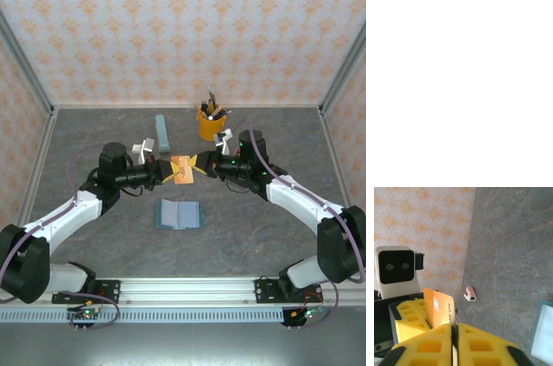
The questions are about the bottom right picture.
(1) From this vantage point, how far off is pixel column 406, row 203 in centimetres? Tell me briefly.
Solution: About 60.5 centimeters.
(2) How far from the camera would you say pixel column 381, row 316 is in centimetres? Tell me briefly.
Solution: Somewhere near 16.3 centimeters.
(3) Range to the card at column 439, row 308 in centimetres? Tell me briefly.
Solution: Estimated at 10.6 centimeters.
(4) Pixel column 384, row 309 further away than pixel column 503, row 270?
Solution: no
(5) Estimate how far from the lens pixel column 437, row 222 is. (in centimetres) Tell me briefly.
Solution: It's roughly 66.6 centimeters from the lens.
